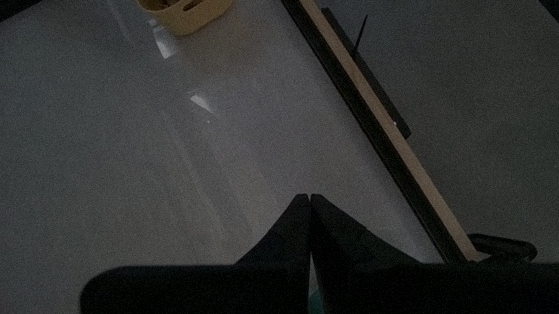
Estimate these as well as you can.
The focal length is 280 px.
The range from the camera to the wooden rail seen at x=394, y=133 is 397 millimeters.
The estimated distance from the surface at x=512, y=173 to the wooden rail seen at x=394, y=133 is 1135 millimeters.
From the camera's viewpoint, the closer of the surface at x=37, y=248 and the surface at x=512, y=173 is the surface at x=37, y=248.
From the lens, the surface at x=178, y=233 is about 406 millimeters away.
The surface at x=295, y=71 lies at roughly 437 millimeters from the camera.
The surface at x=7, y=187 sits 442 millimeters from the camera.
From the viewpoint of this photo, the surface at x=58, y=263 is 412 millimeters away.
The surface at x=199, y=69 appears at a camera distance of 453 millimeters.
